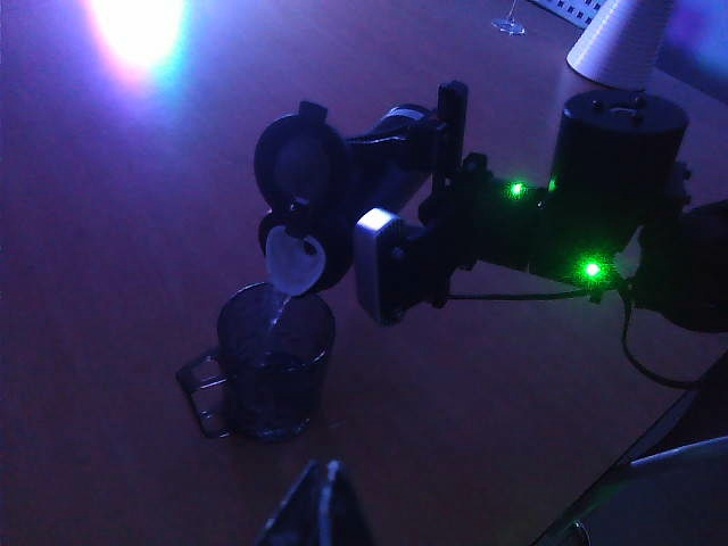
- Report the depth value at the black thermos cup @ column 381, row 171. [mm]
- 345 mm
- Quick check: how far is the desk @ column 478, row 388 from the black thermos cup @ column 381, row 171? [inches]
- 8.7 in
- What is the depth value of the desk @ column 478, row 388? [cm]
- 45.7 cm
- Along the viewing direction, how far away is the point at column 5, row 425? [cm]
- 36.1 cm
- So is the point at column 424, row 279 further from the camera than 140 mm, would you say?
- yes
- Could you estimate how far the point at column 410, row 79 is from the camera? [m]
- 0.871 m
